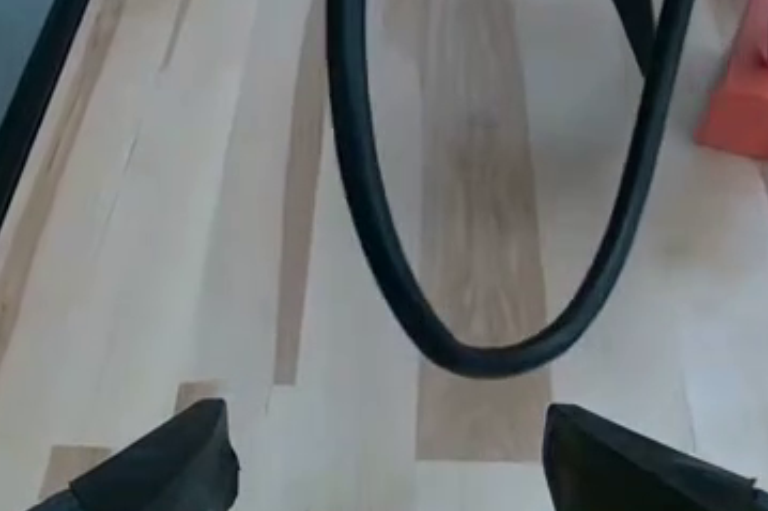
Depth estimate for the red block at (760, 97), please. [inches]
10.2 inches
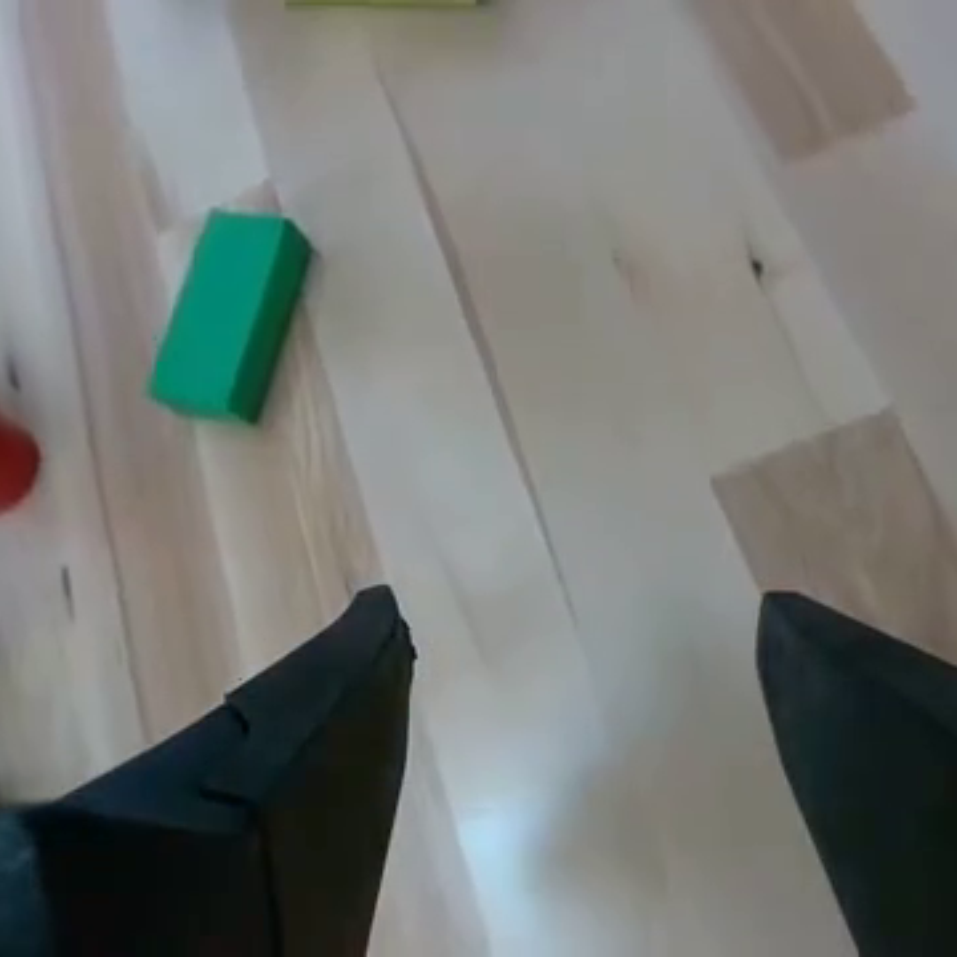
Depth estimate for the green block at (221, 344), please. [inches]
9.6 inches
